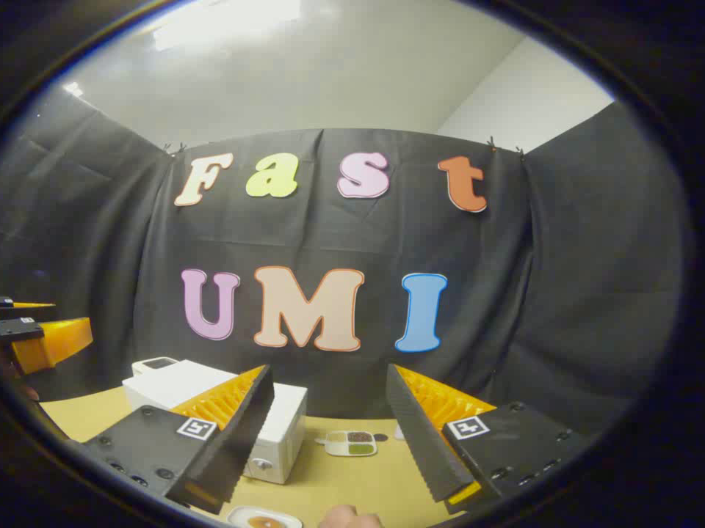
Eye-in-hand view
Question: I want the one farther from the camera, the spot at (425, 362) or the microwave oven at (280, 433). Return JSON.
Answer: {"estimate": "spot at (425, 362)"}

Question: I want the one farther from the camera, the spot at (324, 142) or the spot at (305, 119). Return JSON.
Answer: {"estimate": "spot at (305, 119)"}

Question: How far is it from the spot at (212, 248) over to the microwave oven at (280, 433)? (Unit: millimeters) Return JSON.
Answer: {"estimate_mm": 772}

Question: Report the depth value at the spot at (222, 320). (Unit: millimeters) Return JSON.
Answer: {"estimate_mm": 758}

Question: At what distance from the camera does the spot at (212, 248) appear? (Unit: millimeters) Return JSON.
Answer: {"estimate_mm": 804}

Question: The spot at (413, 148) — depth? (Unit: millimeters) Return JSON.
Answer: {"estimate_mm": 845}

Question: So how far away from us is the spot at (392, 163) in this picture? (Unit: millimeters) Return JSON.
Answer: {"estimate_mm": 838}

